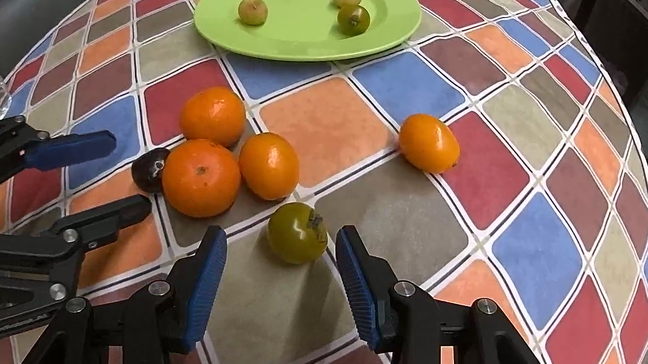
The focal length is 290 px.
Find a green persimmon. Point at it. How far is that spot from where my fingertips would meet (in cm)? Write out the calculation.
Where the fingertips would meet: pixel (283, 234), depth ≈ 12.9 cm
Green persimmon: pixel (296, 238), depth ≈ 12.3 cm
Ahead = object depth − fingertip depth = 12.3 − 12.9 = -0.6 cm
Right of the fingertips ≈ 0.6 cm
Down from the fingertips ≈ 0.0 cm
Total distance = √(ahead² + right² + down²) = √((-0.6)² + 0.6² + 0.0²) = 0.8 cm
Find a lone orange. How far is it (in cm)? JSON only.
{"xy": [429, 144], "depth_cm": 14.1}
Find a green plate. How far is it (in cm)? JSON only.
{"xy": [391, 26], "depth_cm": 22.0}
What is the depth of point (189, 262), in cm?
9.3
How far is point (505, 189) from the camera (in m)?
0.145
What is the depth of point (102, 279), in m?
0.135
